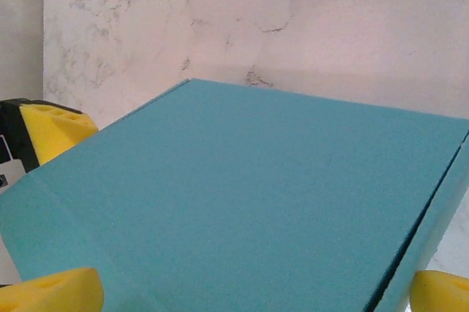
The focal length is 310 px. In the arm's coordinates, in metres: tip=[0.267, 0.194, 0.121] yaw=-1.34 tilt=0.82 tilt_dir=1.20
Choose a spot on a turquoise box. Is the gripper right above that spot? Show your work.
Turquoise box: at (246, 219)
Where the gripper would land: (256, 285)
Offset right in the image ≈ -0.016 m
Offset up in the image ≈ 0.016 m
Image right, in the arm's axes = (cos(yaw), sin(yaw)) = (cos(-1.34), sin(-1.34)) = (0.229, -0.973)
Image up, in the arm's axes = (-sin(yaw), cos(yaw)) = (0.973, 0.229)
Move = offset right · image right + offset up · image up = -0.016 · (0.229, -0.973) + 0.016 · (0.973, 0.229) = (0.012, 0.019) m
Goal = tip + move = (0.267, 0.194) + (0.012, 0.019) = (0.279, 0.213) m
Length of the move = √(0.012² + 0.019²) = 0.022 m
Lined up (within 0.02 m)? 0.022 ≥ 0.02, so no
